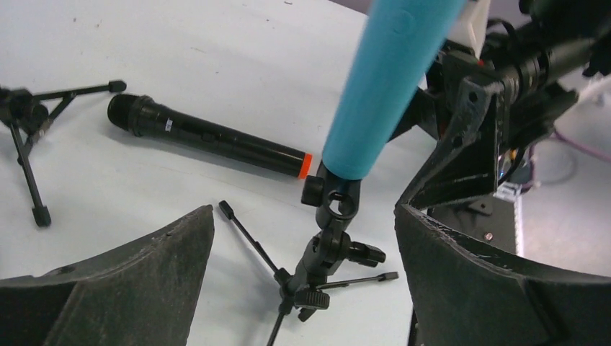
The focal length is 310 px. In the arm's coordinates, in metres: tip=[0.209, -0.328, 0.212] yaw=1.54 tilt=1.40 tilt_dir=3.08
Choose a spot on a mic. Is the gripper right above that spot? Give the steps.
Mic: at (143, 117)
Spot straight below the gripper: (273, 289)
Offset right in the image ≈ -0.158 m
Offset up in the image ≈ 0.174 m
Image right, in the arm's axes = (cos(yaw), sin(yaw)) = (cos(1.54), sin(1.54)) = (0.031, 1.000)
Image up, in the arm's axes = (-sin(yaw), cos(yaw)) = (-1.000, 0.031)
Move = offset right * image right + offset up * image up = -0.158 * (0.031, 1.000) + 0.174 * (-1.000, 0.031) = (-0.179, -0.153) m
Target = tip + move = (0.209, -0.328) + (-0.179, -0.153) = (0.030, -0.481) m
Distance to move = sqrt((-0.179)^2 + (-0.153)^2) = 0.235 m
Lined up (within 0.02 m)? 0.235 >= 0.02, so no
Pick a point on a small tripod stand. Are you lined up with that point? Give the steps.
Small tripod stand: at (26, 117)
Spot straight below the gripper: (273, 289)
Offset right in the image ≈ -0.256 m
Offset up in the image ≈ 0.145 m
Image right, in the arm's axes = (cos(yaw), sin(yaw)) = (cos(1.54), sin(1.54)) = (0.031, 1.000)
Image up, in the arm's axes = (-sin(yaw), cos(yaw)) = (-1.000, 0.031)
Move = offset right * image right + offset up * image up = -0.256 * (0.031, 1.000) + 0.145 * (-1.000, 0.031) = (-0.153, -0.252) m
Target = tip + move = (0.209, -0.328) + (-0.153, -0.252) = (0.056, -0.580) m
Distance to move = sqrt((-0.153)^2 + (-0.252)^2) = 0.295 m
Lined up (within 0.02 m)? 0.295 >= 0.02, so no
